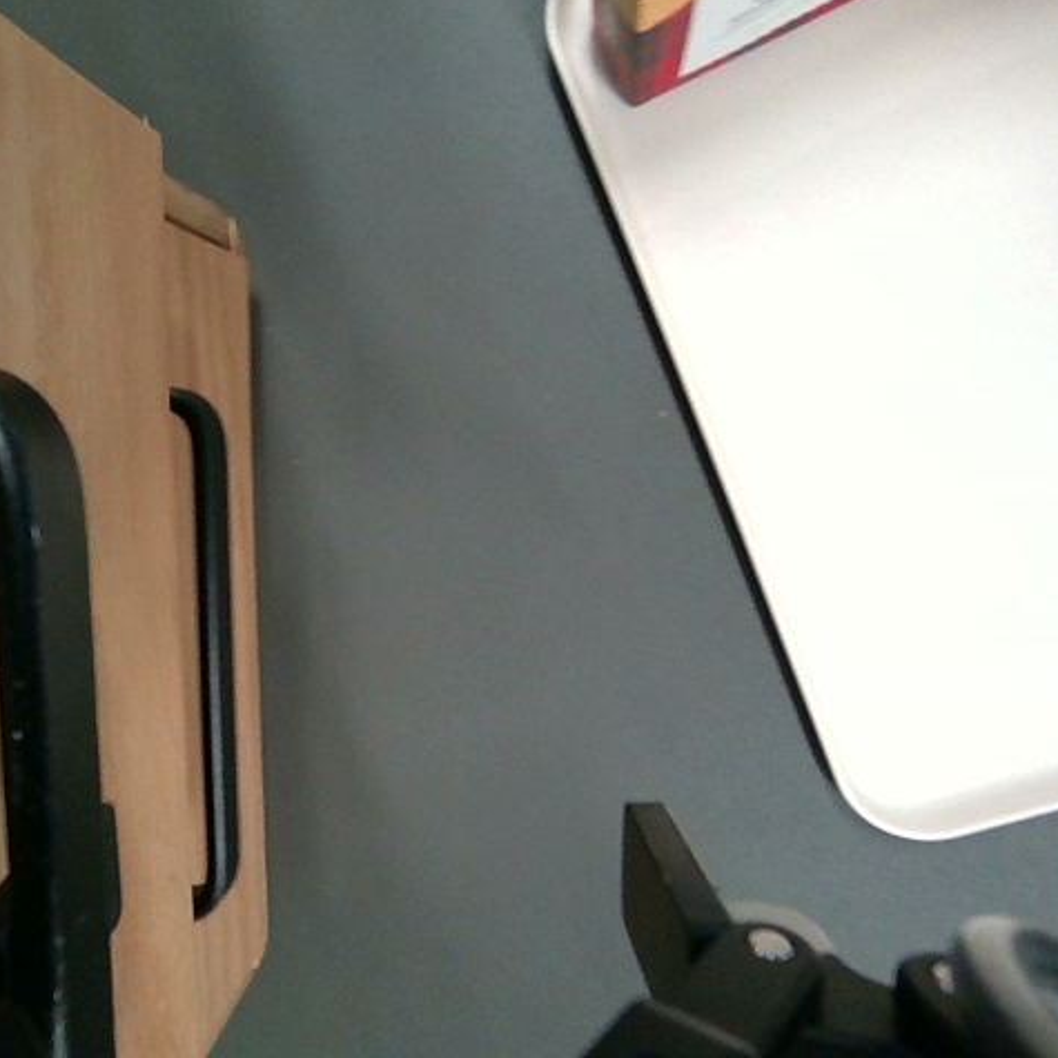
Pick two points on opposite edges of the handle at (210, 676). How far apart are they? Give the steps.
Actual size ≈ 15.7 cm
Opposite edges: (197, 394), (221, 901)
Size in pixels = √((221 − 197)² + (901 − 394)²) = 508 px
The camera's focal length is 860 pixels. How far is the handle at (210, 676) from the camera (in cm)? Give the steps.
Depth = focal length × actual size ÷ size in pixels = 860 × 15.7 ÷ 508 = 26.6 cm
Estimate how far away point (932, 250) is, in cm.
32.6
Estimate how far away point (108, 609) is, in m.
0.20
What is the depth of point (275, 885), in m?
0.41
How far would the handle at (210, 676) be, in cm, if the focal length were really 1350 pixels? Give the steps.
Depth = focal length × actual size ÷ size in pixels = 1350 × 15.7 ÷ 508 = 41.7 cm
